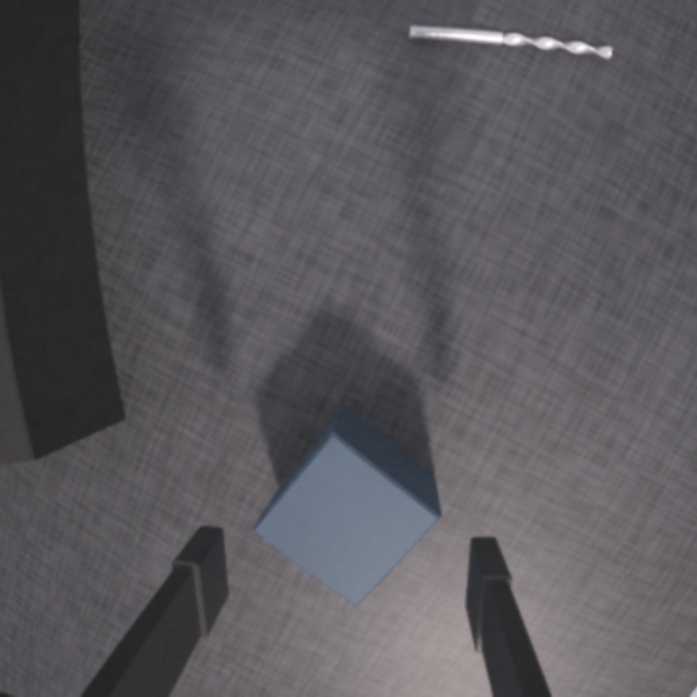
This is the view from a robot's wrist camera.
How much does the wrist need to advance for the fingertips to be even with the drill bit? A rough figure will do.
2 inches.

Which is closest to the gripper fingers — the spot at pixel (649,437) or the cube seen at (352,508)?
The cube seen at (352,508).

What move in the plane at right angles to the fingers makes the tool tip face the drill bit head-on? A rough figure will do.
Right: 2 inches, up: 6 inches.

